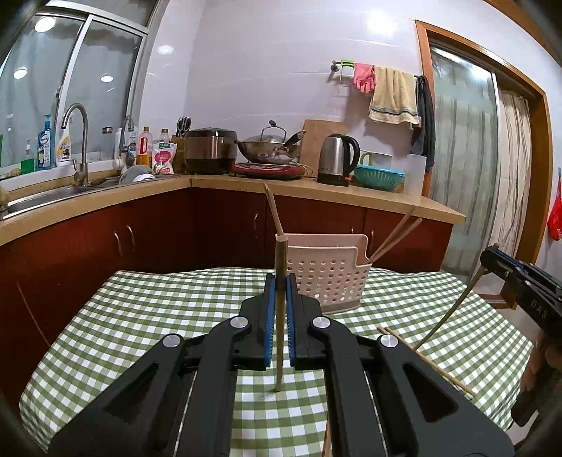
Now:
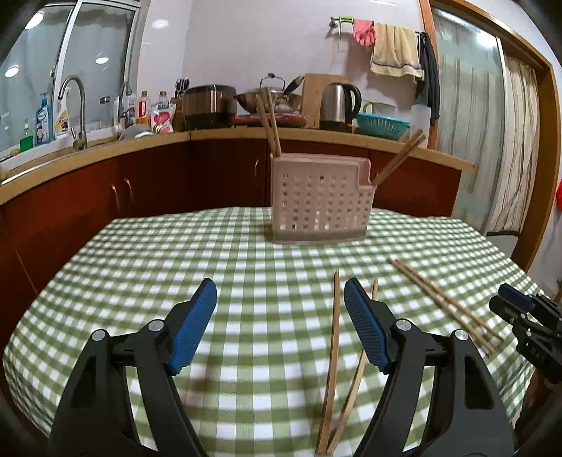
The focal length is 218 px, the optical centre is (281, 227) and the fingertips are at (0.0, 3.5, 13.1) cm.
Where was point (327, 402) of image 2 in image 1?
[325, 452]
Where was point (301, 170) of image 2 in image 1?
[305, 255]
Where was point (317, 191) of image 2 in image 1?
[318, 273]
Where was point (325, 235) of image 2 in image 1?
[323, 308]
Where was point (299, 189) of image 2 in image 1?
[301, 272]
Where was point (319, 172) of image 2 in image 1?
[320, 257]
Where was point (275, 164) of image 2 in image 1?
[278, 244]
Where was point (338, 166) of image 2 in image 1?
[338, 250]
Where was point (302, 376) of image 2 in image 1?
[305, 434]
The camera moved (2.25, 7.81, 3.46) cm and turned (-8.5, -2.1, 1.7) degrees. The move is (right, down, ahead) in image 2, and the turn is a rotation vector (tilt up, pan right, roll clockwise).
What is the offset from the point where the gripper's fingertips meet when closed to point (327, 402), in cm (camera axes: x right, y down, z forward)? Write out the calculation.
Same point in image 1: (325, 452)
Lens distortion: too large to triangulate
Depth ≈ 13.5 cm
Right of the camera ≈ 3.9 cm
Down from the camera ≈ 14.7 cm
Offset = (right, down, depth) − fingertips = (3.9, 14.7, 13.5) − (0.0, 3.5, 13.1) = (3.9, 11.2, 0.4) cm
Between the fingers? no
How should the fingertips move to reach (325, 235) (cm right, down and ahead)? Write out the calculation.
Same point in image 1: (323, 308)
Lens distortion: too large to triangulate
Depth ≈ 37.4 cm
Right of the camera ≈ 7.7 cm
Down from the camera ≈ 1.5 cm
Offset = (right, down, depth) − fingertips = (7.7, 1.5, 37.4) − (0.0, 3.5, 13.1) = (7.7, -2.0, 24.3) cm
Between the fingers? no
